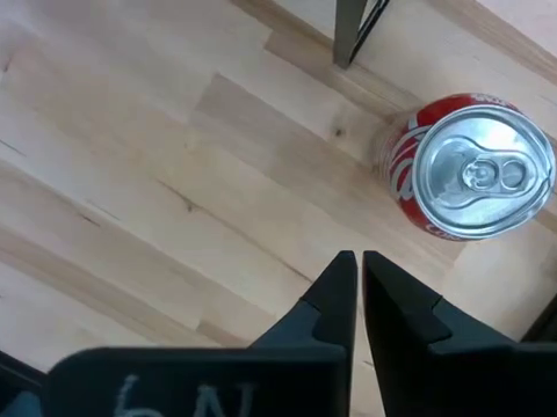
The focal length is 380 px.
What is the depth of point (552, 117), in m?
0.263
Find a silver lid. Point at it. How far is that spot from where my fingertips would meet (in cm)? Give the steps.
Where the fingertips would meet: at (364, 271), depth ≈ 10.9 cm
Silver lid: at (485, 162), depth ≈ 14.4 cm
Ahead = object depth − fingertip depth = 14.4 − 10.9 = 3.5 cm
Right of the fingertips ≈ 5.0 cm
Down from the fingertips ≈ -3.6 cm
Total distance = √(ahead² + right² + down²) = √(3.5² + 5.0² + (-3.6)²) = 7.1 cm
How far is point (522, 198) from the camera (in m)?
0.145
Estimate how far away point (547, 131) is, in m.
0.265
